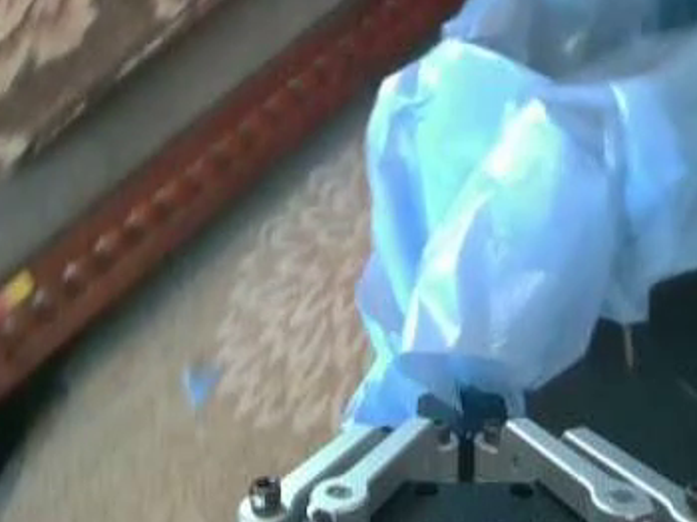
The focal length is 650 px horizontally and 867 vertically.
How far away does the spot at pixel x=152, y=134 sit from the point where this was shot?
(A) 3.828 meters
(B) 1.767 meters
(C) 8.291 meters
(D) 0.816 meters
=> (D)
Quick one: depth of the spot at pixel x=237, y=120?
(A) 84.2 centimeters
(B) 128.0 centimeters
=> (A)
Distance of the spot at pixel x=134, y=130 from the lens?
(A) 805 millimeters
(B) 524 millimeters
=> (A)
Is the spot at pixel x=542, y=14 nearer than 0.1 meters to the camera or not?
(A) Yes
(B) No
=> (B)
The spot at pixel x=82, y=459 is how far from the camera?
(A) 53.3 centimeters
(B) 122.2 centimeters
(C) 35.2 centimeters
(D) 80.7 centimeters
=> (D)
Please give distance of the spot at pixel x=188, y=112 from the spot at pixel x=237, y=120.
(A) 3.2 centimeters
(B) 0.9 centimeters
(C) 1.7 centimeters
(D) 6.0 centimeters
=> (D)
